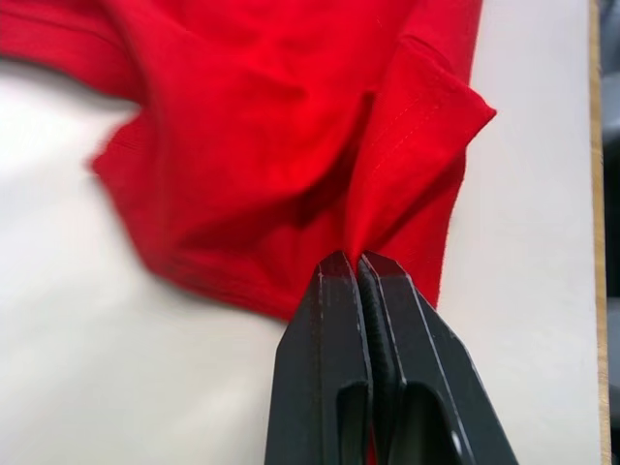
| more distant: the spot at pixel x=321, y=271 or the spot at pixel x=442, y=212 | The spot at pixel x=442, y=212 |
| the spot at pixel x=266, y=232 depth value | 11.2 centimeters |
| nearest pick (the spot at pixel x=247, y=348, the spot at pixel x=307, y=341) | The spot at pixel x=307, y=341 |
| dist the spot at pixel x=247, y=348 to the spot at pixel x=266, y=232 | 3.3 centimeters |
